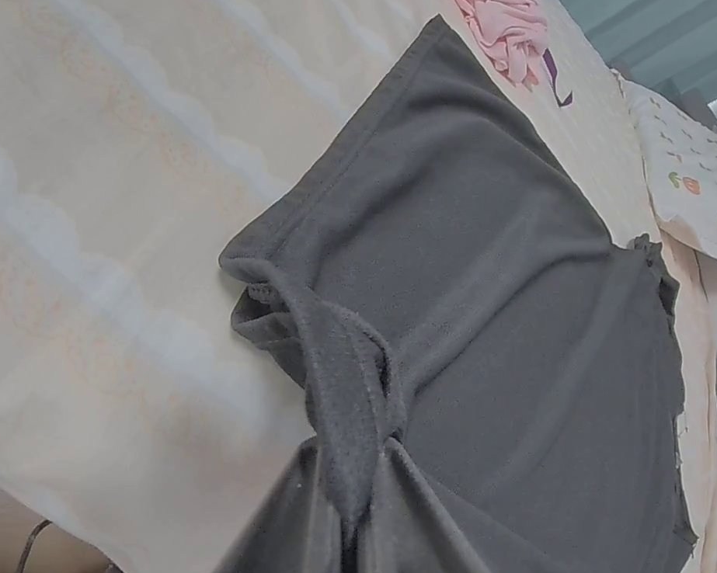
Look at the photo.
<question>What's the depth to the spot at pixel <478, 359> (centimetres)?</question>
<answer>Approximately 22.3 centimetres.</answer>
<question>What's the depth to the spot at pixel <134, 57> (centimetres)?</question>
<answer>Approximately 13.8 centimetres.</answer>
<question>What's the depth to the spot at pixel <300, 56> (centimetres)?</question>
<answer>Approximately 20.1 centimetres.</answer>
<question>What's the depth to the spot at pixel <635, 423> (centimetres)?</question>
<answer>Approximately 34.9 centimetres.</answer>
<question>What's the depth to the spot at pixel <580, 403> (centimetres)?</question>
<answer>Approximately 28.7 centimetres.</answer>
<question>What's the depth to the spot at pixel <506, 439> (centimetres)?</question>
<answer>Approximately 22.1 centimetres.</answer>
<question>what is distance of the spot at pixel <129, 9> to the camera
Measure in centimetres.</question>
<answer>It's about 14.0 centimetres away.</answer>
